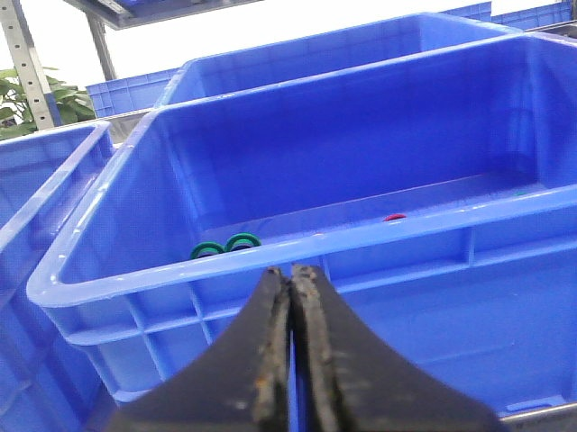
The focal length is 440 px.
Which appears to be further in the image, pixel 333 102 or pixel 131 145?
pixel 333 102

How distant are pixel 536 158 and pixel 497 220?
1.163 feet

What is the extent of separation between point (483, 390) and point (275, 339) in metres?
0.25

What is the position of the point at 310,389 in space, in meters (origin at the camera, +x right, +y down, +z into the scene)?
(0.004, 0.032, 0.075)

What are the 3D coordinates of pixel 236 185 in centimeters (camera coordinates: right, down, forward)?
(-6.2, -1.4, 52.0)

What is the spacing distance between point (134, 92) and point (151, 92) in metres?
0.05

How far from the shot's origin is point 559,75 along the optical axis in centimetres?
43.4

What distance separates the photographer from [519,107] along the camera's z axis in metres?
0.50

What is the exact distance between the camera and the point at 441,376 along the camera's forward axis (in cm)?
25.6

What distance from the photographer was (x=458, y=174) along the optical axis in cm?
54.0

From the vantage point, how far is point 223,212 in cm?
53.5

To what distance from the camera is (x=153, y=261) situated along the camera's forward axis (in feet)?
1.18

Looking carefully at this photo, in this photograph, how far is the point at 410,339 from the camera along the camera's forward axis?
0.24m

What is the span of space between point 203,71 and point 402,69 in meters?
0.40

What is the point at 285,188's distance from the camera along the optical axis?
0.53m

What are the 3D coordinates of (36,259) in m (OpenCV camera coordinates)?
(-0.167, 0.041, 0.297)

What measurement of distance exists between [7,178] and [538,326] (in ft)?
1.71

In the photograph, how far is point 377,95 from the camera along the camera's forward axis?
487 mm

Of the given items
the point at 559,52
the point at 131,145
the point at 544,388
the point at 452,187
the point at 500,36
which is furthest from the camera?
the point at 452,187

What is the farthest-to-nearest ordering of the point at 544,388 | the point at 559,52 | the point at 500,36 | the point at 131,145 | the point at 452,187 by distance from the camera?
the point at 452,187 → the point at 500,36 → the point at 559,52 → the point at 131,145 → the point at 544,388

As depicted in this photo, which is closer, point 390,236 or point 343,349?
point 343,349

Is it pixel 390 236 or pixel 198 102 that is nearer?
pixel 390 236

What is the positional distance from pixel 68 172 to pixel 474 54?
413mm
